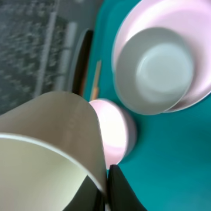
Seen from the camera, the spot at <100, 78> lies at a depth of 389 mm.
The depth of the white cup at <19, 158> is 118 mm.
As the crow flies, the spot at <168, 194> to the white cup at <19, 158> is 257 mm.
